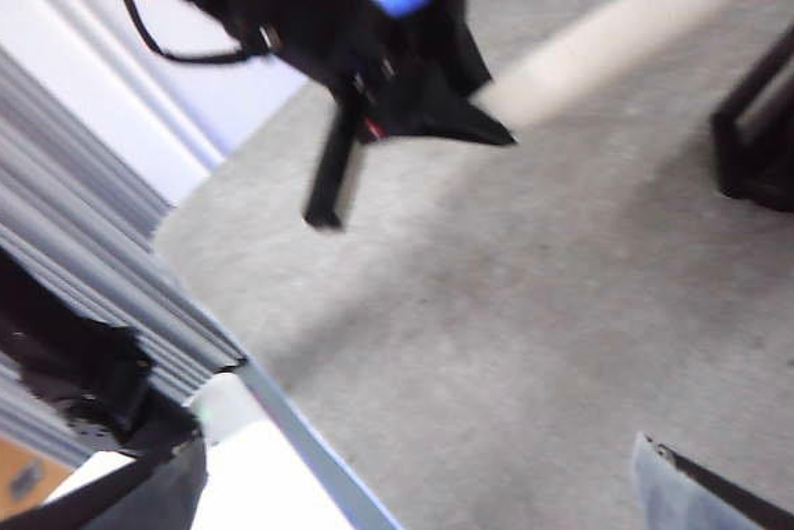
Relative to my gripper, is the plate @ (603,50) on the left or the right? Right for the plate @ (603,50).
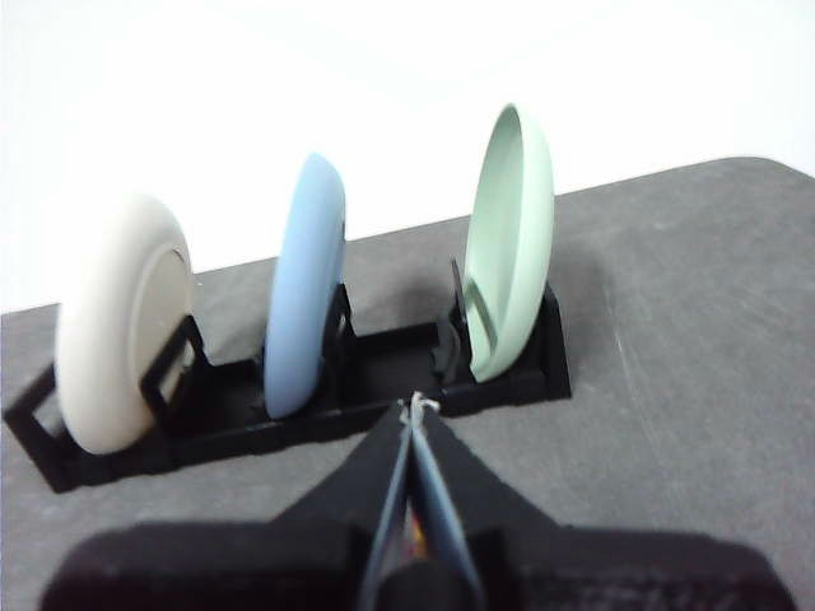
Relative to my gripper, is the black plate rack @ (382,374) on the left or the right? Left for the black plate rack.
